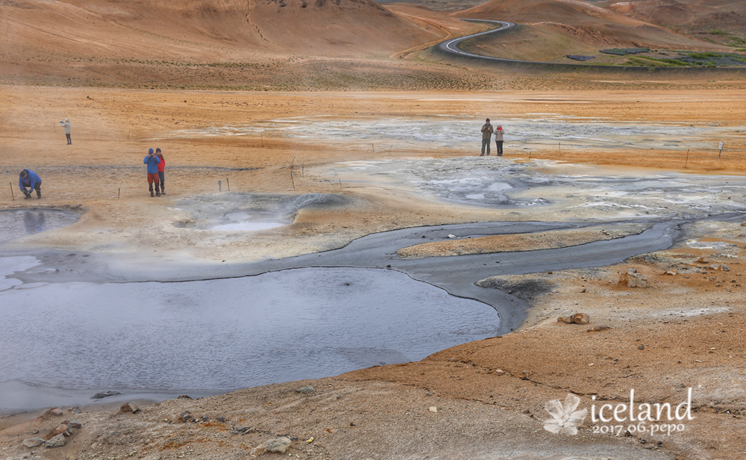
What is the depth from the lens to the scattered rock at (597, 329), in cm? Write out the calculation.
Edge pixels: (586, 330), (610, 326)
Physical size across the view ≈ 34.9 cm
Size in the image = sqrt((610 - 586)^2 + (330 - 326)^2) = 24 px
Focal length ≈ 640 px
Depth = focal length * physical size / size in the image = 640 * 34.9 / 24 = 930.7 cm
